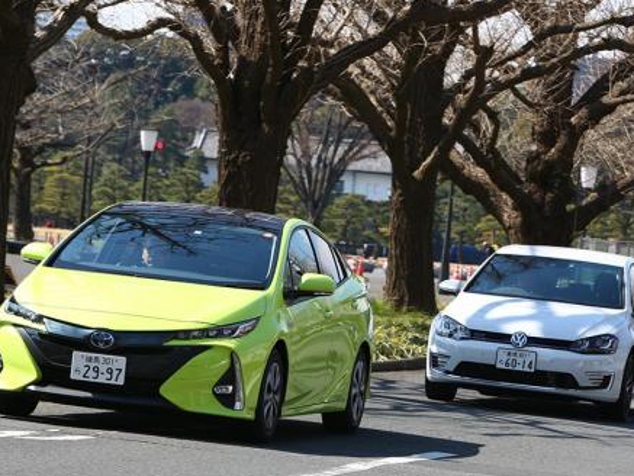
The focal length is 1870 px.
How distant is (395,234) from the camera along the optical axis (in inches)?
1194

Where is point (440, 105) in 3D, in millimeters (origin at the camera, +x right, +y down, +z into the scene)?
(1969, -2120, 29850)

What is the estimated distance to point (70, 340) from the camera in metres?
11.2

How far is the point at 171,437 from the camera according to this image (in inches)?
463

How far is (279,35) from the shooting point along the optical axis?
2094 centimetres

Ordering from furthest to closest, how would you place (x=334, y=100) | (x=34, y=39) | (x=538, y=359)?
(x=334, y=100) → (x=34, y=39) → (x=538, y=359)

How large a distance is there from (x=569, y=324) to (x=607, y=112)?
1670 centimetres

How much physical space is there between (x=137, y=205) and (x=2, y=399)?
1.80 m

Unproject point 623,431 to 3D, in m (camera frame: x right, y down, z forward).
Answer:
(2.63, 1.66, 15.97)

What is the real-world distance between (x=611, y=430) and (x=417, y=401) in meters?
2.12

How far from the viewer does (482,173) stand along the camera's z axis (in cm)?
3640

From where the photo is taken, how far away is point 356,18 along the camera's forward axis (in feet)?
88.0

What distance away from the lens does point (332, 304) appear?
42.4 feet

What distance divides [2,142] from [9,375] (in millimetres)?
8006

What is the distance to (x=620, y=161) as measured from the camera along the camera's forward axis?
47894 millimetres

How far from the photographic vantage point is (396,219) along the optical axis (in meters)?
30.3

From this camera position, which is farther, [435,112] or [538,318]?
[435,112]

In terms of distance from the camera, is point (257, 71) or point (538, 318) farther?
point (257, 71)

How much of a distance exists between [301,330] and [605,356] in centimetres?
493

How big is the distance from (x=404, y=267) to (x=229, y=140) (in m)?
8.79

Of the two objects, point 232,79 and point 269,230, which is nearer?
point 269,230

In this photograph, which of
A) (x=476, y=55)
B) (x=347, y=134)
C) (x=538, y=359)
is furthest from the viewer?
(x=347, y=134)

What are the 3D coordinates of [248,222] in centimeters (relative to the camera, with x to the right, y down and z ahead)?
(-46, -10, 1268)
